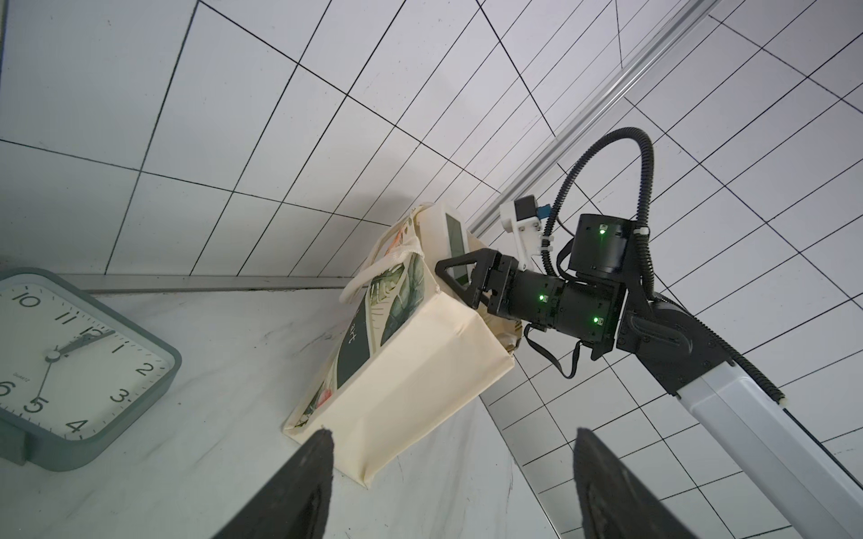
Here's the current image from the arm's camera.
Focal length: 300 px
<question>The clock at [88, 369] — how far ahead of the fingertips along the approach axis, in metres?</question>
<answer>around 0.130 metres</answer>
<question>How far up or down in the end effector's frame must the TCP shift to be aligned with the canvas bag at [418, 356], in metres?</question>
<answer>down 0.138 metres</answer>
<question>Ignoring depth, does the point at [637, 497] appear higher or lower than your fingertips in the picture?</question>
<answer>lower</answer>
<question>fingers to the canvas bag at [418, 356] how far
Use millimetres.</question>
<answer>around 238 millimetres</answer>
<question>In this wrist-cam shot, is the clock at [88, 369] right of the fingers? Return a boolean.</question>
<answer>false</answer>
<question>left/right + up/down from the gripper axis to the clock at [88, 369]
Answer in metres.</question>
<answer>left 0.301 metres, down 0.096 metres</answer>
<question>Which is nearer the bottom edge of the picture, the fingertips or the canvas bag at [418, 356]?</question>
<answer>the fingertips</answer>
